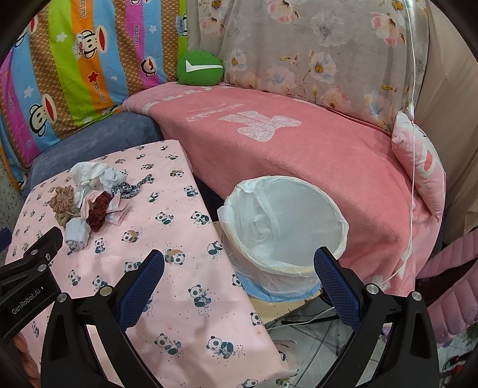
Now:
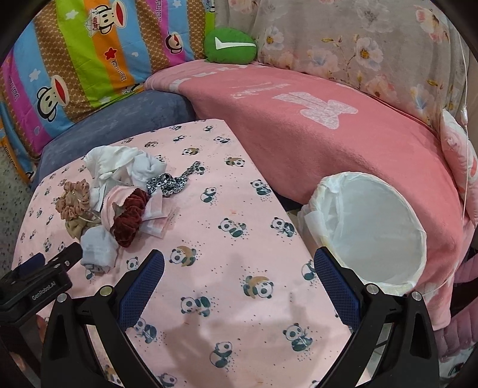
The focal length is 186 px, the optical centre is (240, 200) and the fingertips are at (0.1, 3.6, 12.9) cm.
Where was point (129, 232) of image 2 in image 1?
[97, 218]
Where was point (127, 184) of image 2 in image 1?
[100, 189]
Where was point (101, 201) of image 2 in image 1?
[81, 201]
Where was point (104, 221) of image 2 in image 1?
[82, 214]
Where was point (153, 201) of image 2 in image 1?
[114, 200]
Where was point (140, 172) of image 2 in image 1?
[108, 181]
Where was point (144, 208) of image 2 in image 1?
[108, 204]
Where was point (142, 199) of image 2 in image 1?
[107, 198]
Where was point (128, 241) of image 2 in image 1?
[97, 226]
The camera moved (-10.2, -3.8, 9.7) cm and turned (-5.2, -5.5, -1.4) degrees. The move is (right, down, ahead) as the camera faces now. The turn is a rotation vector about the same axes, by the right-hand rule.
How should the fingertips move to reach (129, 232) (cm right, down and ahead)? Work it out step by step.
Same point in image 1: (97, 218)
Lens distortion: significant, but it mostly cancels in the depth
With the camera's turn undone = (97, 218) rotated by (5.2, 5.5, 1.4) degrees = (124, 197)
Parallax in y = 197 - 232 = -35 px
Pixels from centre = 197 - 200 = -3 px
Depth = (focal length * move down - pixels from centre * move ahead) / parallax = (186 * (-3.8) - (-3) * 9.7) / (-35) = (-706.8 - (-29.1)) / (-35) = -677.7 / (-35) = 19.4 cm
Right of the camera: about -13.5 cm
Down from the camera: about 3.8 cm
From the fingertips = (right, down, depth) - fingertips = (-13.5, 3.8, 19.4) - (0.1, 3.6, 12.9) = (-13.6, 0.2, 6.5) cm
Between the fingers? no
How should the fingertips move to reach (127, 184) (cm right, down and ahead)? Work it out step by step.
Same point in image 1: (100, 189)
Lens distortion: too large to triangulate
Depth: about 27.3 cm
Right of the camera: about -19.1 cm
Down from the camera: about -2.9 cm
From the fingertips = (right, down, depth) - fingertips = (-19.1, -2.9, 27.3) - (0.1, 3.6, 12.9) = (-19.2, -6.5, 14.4) cm
Between the fingers? no
